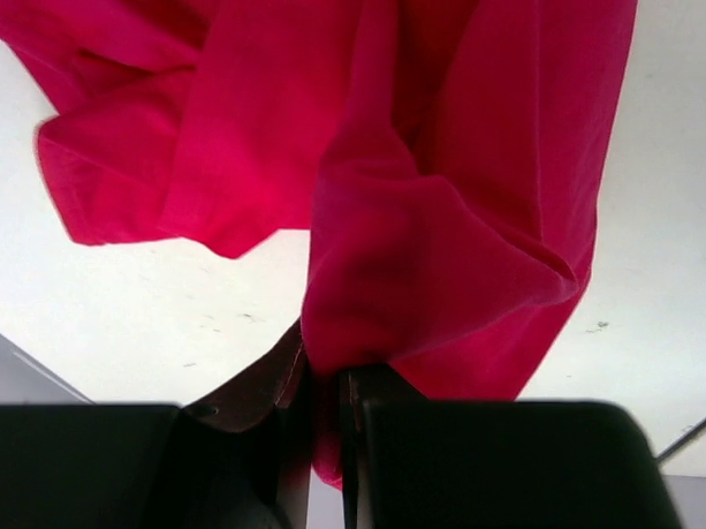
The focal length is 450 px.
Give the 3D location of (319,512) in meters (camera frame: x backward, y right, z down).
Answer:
(-0.576, -0.044, 0.324)

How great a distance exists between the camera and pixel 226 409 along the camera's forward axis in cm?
7.3

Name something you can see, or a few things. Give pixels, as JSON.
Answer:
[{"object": "crimson cloth", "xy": [445, 221]}]

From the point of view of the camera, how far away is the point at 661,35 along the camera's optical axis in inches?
7.07

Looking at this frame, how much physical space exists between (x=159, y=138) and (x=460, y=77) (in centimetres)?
16.8

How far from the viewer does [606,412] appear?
35 mm

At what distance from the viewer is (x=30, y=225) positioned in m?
0.32

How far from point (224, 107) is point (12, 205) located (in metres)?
0.19

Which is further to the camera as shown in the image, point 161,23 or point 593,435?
point 161,23

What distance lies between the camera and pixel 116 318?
414mm

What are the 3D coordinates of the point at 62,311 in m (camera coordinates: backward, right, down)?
(-0.417, -0.275, 0.045)

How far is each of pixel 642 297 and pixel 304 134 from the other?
0.814ft

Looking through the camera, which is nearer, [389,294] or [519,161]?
[389,294]

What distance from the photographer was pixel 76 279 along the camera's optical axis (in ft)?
1.22

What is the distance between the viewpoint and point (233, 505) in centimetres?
5.5

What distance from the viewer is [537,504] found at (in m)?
0.03

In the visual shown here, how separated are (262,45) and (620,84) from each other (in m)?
0.16

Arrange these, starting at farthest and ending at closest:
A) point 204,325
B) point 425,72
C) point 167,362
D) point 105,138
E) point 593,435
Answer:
point 167,362 → point 204,325 → point 105,138 → point 425,72 → point 593,435
